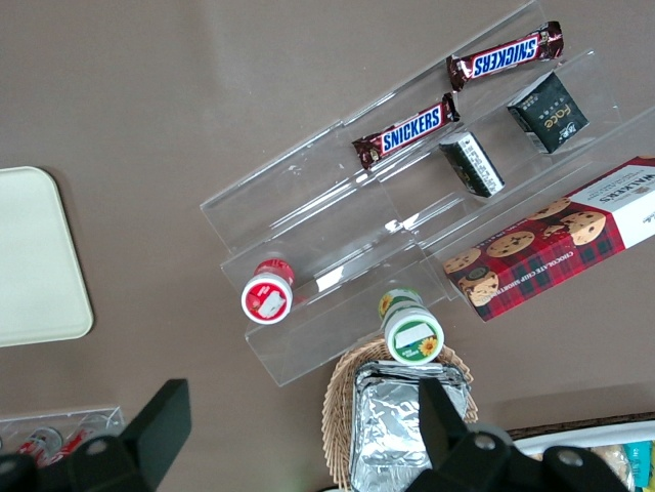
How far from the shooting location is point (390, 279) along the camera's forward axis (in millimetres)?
453

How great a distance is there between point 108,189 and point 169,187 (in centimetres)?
8.3

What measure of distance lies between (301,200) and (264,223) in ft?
0.204

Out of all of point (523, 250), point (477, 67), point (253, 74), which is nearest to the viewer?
point (523, 250)

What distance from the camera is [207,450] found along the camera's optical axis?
26.41 inches

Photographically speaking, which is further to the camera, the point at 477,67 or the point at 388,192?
the point at 388,192

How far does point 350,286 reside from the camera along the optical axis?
534mm

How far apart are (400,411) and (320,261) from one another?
23.4 cm

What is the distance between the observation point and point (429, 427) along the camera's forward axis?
12.5 centimetres

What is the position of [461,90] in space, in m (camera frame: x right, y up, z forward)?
(0.162, 0.194, 0.521)

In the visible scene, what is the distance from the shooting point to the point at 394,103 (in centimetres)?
54.3

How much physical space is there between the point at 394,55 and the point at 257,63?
0.180m

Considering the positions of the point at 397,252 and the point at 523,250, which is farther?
the point at 397,252

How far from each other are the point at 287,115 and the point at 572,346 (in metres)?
0.552

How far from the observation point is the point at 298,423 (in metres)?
0.660

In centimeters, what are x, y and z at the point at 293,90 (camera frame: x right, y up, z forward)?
(-5.4, 20.3, 54.1)

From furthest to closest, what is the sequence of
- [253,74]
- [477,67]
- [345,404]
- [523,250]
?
1. [345,404]
2. [253,74]
3. [477,67]
4. [523,250]

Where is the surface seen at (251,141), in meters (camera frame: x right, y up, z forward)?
(-0.113, 0.138, 0.554)

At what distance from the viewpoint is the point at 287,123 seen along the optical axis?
550 millimetres

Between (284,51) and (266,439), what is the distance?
0.586 m

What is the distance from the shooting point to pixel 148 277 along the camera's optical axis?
23.47 inches

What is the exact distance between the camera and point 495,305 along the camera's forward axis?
0.392m
